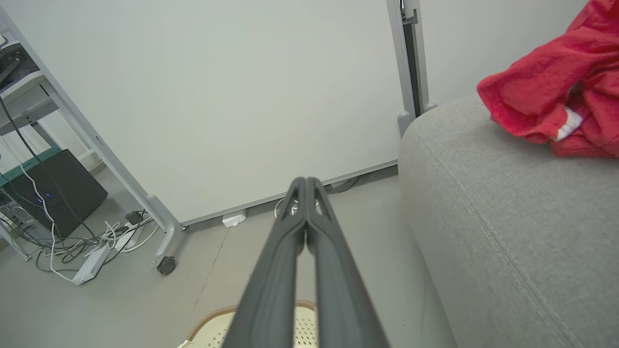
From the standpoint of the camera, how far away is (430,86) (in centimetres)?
68.7

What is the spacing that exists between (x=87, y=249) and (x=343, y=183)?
1438 mm

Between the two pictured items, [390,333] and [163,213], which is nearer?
[390,333]

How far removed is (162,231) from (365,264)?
1.006 meters

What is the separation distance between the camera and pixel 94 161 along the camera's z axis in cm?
266.3

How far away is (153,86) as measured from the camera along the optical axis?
0.690 meters

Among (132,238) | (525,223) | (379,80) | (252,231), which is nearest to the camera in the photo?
(525,223)

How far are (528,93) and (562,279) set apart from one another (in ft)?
0.599

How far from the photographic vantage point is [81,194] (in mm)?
1760

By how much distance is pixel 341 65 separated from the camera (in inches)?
25.84

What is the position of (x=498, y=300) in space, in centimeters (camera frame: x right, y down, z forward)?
(16.9, 11.2, 20.0)

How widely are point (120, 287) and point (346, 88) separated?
1125 mm

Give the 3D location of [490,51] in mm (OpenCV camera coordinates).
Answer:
(510, -338, 631)

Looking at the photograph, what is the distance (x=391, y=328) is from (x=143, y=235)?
121.5 centimetres

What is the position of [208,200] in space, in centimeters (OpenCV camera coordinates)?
(-38.3, 10.7, 92.3)

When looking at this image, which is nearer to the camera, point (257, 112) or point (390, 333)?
point (390, 333)

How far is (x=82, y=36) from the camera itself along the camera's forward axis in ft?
2.027

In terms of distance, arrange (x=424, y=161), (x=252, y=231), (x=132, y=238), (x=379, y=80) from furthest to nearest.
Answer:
1. (x=132, y=238)
2. (x=252, y=231)
3. (x=379, y=80)
4. (x=424, y=161)

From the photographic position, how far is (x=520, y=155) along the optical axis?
26.0 centimetres

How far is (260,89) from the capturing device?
694 mm

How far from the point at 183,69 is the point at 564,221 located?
2.675ft

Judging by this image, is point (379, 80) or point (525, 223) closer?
point (525, 223)

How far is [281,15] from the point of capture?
0.594 metres
